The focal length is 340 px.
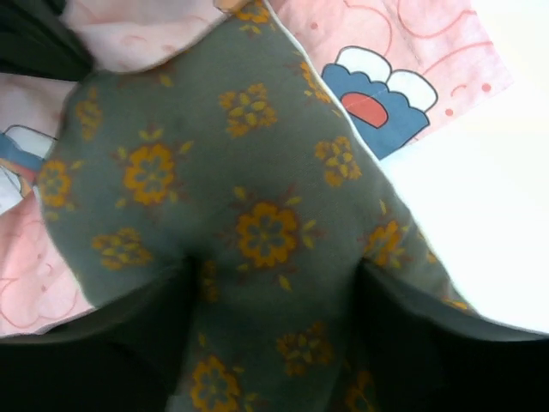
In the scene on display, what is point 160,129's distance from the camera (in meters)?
0.131

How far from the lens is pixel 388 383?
3.66 inches

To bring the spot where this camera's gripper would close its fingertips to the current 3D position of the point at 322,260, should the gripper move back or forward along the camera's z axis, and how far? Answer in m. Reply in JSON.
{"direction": "back", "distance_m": 0.029}

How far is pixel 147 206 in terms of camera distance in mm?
132

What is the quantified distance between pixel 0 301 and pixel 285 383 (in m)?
0.215

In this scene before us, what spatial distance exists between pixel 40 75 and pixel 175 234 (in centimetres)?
7.0

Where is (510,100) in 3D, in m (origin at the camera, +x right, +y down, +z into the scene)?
(0.120, -0.055, 0.172)

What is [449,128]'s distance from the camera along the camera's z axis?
177 mm

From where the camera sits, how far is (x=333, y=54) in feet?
0.595

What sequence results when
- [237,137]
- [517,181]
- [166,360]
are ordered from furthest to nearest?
[517,181], [237,137], [166,360]

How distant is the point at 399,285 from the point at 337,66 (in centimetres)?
12.7

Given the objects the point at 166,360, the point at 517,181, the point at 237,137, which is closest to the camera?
the point at 166,360

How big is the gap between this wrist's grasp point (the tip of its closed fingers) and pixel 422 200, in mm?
89

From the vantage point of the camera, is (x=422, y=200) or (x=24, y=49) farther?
(x=422, y=200)

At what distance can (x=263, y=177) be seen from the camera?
0.400 ft

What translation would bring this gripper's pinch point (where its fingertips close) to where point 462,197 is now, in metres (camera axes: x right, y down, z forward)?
(0.099, -0.029, 0.028)

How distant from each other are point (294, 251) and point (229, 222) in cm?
2.6

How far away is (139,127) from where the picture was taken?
13.3cm

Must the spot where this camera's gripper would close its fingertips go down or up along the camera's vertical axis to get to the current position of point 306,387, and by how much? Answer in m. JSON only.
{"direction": "down", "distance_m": 0.040}

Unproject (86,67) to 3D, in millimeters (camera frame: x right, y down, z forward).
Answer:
(-67, -49, 117)

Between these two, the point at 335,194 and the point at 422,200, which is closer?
the point at 335,194

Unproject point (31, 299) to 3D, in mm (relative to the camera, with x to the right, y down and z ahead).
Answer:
(-162, 60, 219)

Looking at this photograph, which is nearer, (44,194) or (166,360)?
(166,360)

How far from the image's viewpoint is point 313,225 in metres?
0.120

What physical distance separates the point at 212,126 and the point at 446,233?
0.132 m

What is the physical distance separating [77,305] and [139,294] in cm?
15.0

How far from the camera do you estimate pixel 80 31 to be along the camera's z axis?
11.7cm
